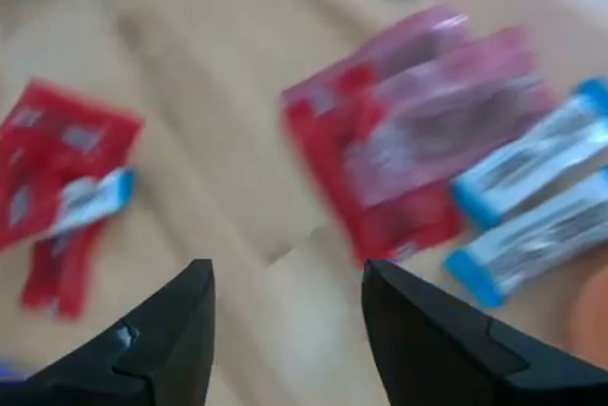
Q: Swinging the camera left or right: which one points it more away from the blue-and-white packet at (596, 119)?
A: left
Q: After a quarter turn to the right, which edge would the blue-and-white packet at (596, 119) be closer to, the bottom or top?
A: bottom
